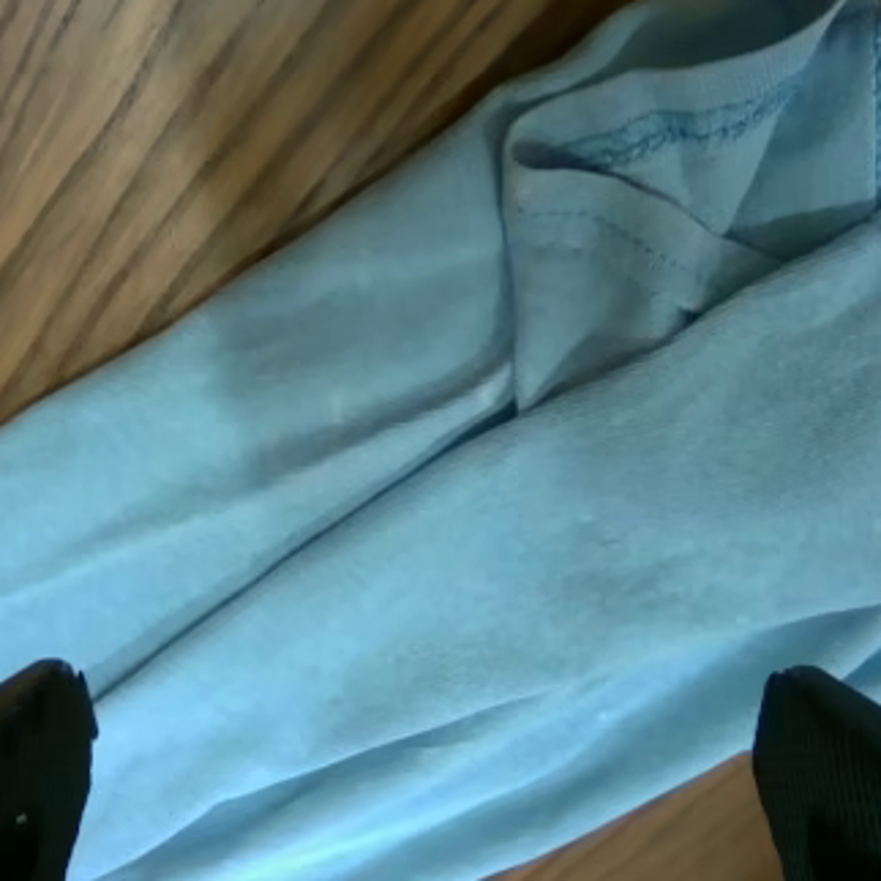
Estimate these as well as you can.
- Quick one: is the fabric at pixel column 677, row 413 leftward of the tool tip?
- No
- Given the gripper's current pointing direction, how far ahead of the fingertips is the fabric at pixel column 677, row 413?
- 8 cm
